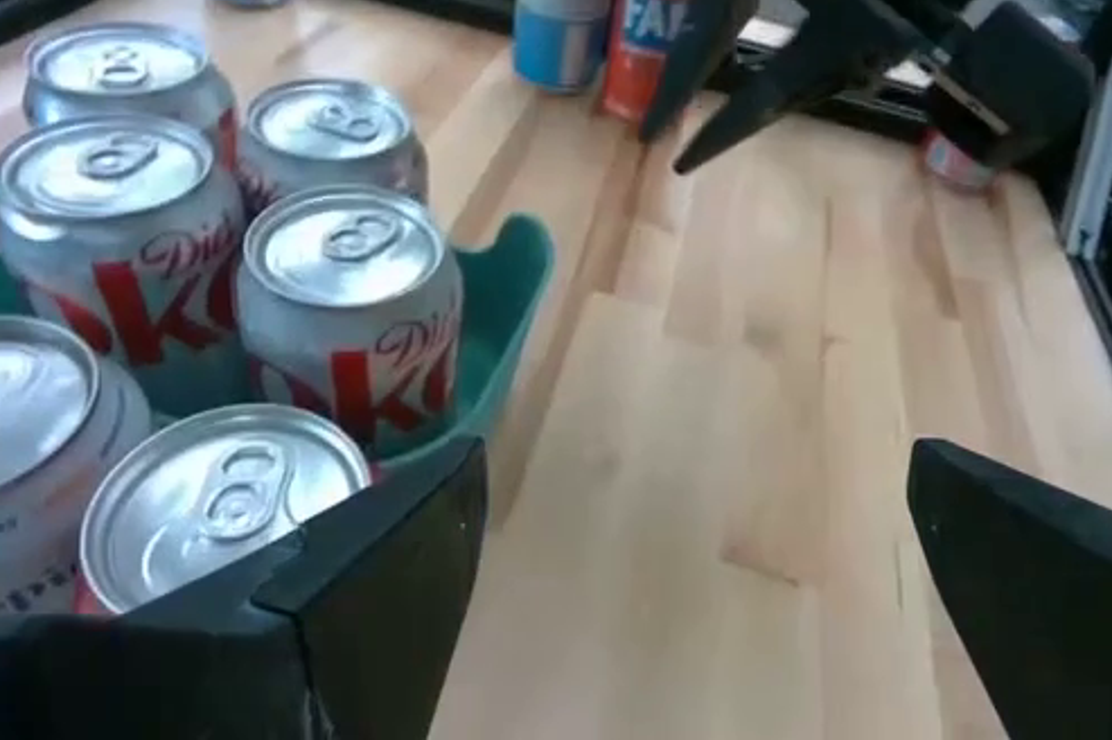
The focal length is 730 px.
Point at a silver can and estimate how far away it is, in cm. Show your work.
Position in the image: (350, 285)
Edge pixels: (242, 321), (459, 321)
Size in the image = 459 - 242 = 217 px
Physical size ≈ 5.8 cm
Depth = focal length × physical size / size in the image = 730 × 5.8 / 217 = 19.5 cm
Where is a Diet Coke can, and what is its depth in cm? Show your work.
Position in the image: (330, 134)
Edge pixels: (241, 150), (416, 136)
Size in the image = √((416 - 241)² + (150 - 136)²) = 176 px
Physical size ≈ 5.6 cm
Depth = focal length × physical size / size in the image = 730 × 5.6 / 176 = 23.2 cm
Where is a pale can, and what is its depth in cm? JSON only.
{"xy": [251, 468], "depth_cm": 15.8}
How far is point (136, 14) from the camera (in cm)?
51.0
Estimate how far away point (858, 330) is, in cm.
42.2
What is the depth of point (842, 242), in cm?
48.1
